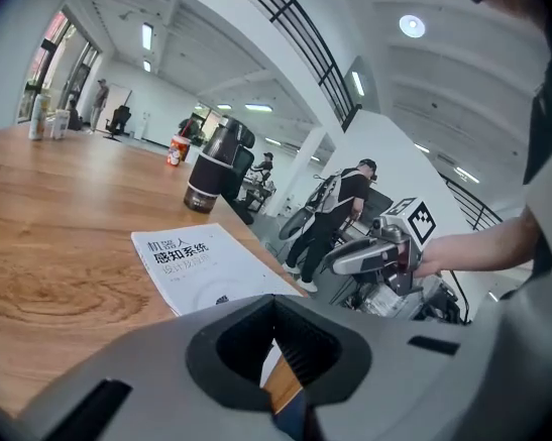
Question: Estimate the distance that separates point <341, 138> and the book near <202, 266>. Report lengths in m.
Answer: 4.45

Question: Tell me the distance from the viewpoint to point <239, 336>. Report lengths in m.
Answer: 0.07

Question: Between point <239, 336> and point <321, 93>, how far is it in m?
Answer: 3.57

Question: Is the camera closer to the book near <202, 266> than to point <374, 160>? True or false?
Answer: True.

